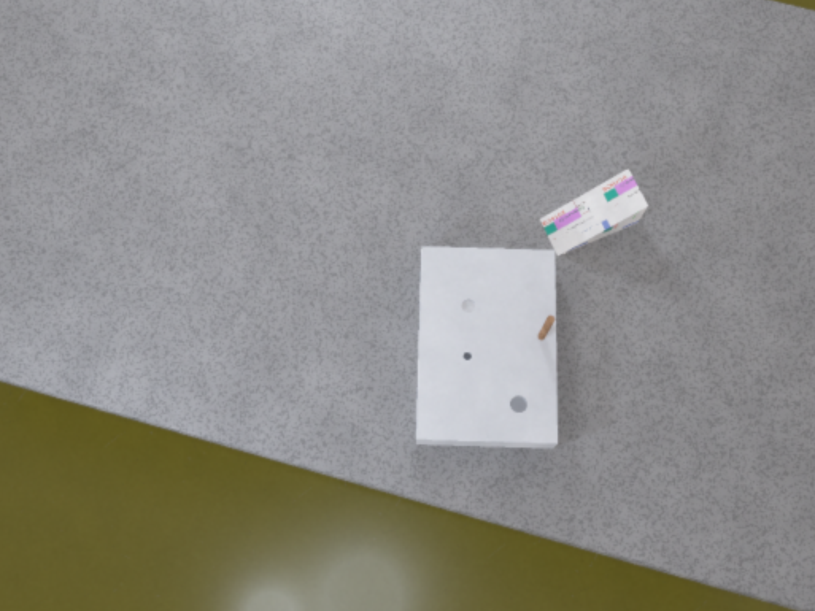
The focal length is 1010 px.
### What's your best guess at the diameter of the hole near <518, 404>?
~17 millimetres

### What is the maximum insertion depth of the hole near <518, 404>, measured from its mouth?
~12 millimetres

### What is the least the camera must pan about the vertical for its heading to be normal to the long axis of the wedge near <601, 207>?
~23 degrees

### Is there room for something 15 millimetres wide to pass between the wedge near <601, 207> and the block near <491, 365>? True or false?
False

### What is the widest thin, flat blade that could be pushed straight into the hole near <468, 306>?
~14 millimetres

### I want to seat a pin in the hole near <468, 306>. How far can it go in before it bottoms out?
~3 millimetres

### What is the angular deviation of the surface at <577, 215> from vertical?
~62 degrees

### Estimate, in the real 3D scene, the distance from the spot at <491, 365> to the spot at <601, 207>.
~201 millimetres

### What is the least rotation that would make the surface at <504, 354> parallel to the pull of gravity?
~90 degrees

